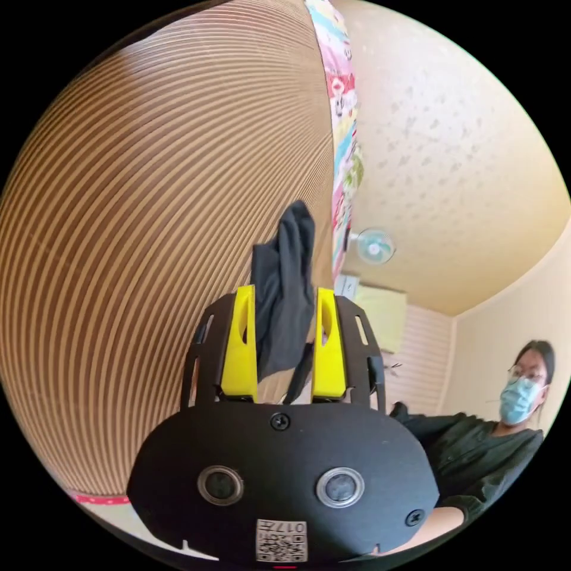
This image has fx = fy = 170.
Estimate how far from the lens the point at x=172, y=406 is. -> Seen from the camera, the point at x=172, y=406 lies at a depth of 0.13 meters.
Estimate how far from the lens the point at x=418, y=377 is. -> Seen from the camera, the point at x=418, y=377 lies at a depth of 2.15 meters.
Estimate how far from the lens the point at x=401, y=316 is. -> Seen from the camera, the point at x=401, y=316 lies at a depth of 2.28 meters.
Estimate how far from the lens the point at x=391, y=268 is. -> Seen from the camera, the point at x=391, y=268 lies at a depth of 1.96 meters.
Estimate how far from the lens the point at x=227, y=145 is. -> Seen from the camera, the point at x=227, y=145 lies at a depth of 0.12 meters.
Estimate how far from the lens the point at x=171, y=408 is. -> Seen from the camera, the point at x=171, y=408 lies at a depth of 0.13 meters.
